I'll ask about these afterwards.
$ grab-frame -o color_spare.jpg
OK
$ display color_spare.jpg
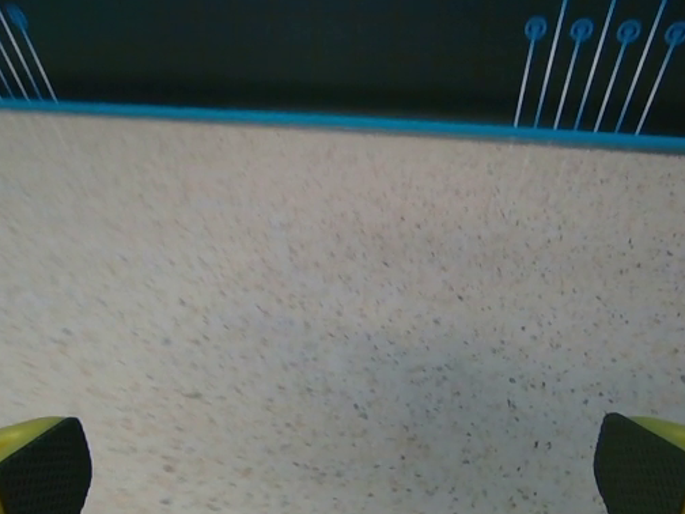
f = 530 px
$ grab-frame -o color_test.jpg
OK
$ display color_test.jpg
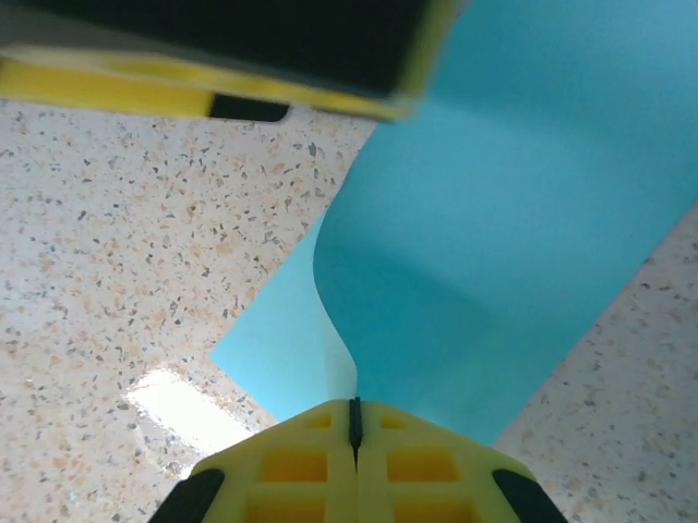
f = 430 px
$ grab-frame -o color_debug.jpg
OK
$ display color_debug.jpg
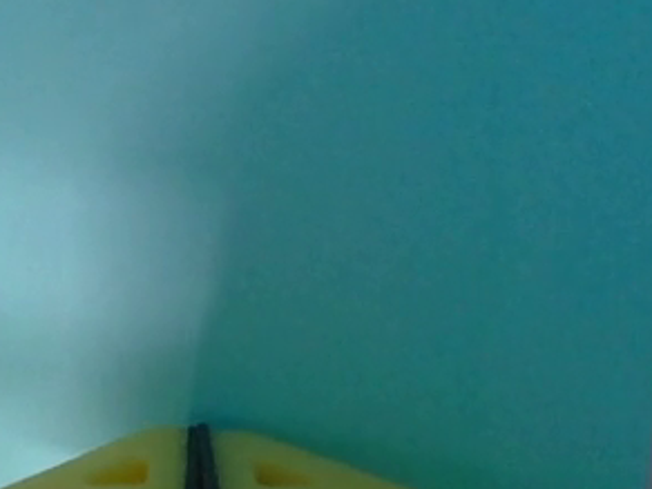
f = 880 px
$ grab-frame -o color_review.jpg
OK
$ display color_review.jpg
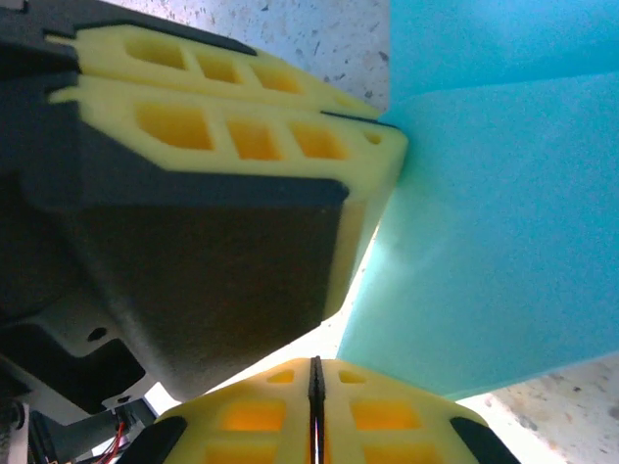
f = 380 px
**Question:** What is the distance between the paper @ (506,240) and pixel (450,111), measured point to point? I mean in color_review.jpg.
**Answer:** Roughly 0.03 m in a straight line.

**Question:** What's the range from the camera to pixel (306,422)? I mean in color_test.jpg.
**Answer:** It's roughly 0.08 m from the lens.

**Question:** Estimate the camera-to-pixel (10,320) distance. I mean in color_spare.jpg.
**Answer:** I'd estimate 0.36 m.

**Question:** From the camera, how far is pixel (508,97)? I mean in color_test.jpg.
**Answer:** Roughly 0.15 m.

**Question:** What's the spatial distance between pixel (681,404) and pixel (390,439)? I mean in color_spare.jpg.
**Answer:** Roughly 0.17 m in a straight line.

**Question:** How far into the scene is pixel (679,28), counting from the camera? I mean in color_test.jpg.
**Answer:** It's roughly 0.15 m from the lens.

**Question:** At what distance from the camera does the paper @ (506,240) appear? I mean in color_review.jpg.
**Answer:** The paper @ (506,240) sits about 0.08 m away.

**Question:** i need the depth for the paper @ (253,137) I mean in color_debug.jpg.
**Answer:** The paper @ (253,137) sits about 0.08 m away.

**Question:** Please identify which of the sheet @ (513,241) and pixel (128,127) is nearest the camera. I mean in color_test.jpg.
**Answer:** Should be the sheet @ (513,241).

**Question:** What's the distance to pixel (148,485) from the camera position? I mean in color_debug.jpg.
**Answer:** The depth is 0.08 m.

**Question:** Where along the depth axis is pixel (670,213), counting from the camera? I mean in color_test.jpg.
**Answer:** It's 0.14 m away.

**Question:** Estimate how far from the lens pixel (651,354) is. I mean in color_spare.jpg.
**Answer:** I'd estimate 0.32 m.

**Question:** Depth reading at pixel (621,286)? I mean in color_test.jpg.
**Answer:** About 0.14 m.

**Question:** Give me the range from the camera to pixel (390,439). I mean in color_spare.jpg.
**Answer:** Roughly 0.29 m from the viewpoint.

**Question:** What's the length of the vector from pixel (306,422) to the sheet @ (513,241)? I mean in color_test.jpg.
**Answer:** They're about 0.10 m apart.

